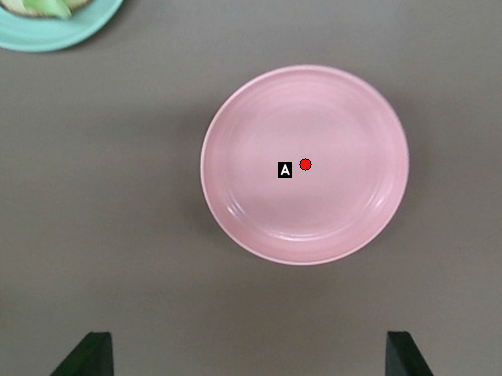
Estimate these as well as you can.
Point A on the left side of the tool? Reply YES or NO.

NO

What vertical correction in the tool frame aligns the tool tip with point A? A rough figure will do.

4 centimetres up

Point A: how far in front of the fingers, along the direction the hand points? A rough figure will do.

30 centimetres

